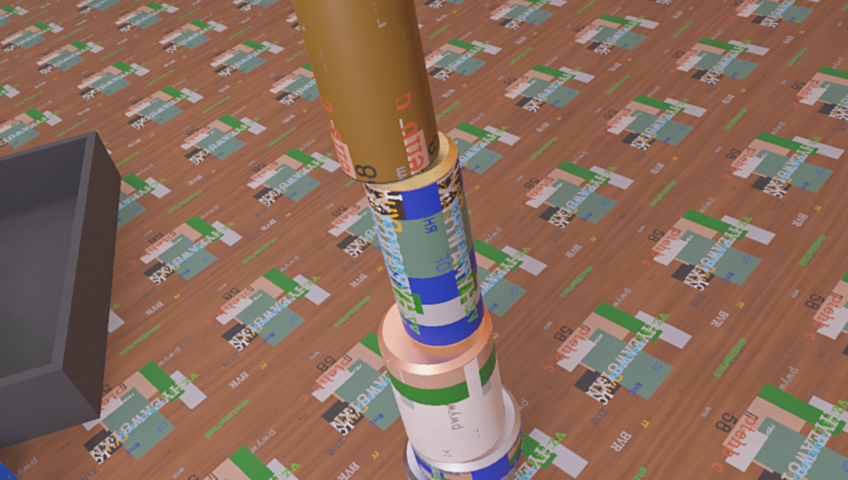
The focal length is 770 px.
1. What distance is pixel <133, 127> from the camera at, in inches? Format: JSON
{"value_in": 43.4}
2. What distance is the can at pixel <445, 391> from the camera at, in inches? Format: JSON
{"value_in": 18.9}
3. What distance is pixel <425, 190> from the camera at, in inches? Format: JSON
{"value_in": 15.3}
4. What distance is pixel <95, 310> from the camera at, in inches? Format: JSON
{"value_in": 30.8}
